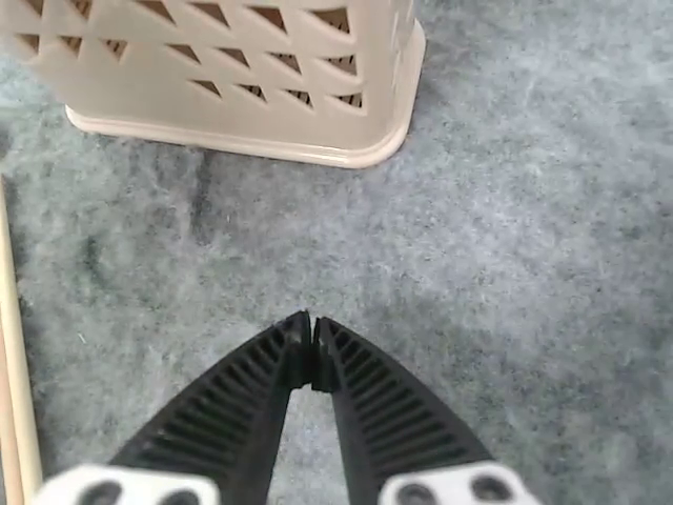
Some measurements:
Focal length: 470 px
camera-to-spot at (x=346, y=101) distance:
15 cm
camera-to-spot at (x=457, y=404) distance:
14 cm
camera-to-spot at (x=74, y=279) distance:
18 cm
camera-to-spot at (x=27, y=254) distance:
18 cm
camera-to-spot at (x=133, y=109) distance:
18 cm
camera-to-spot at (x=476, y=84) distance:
18 cm
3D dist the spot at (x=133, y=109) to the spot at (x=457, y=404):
15 cm
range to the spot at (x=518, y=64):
18 cm
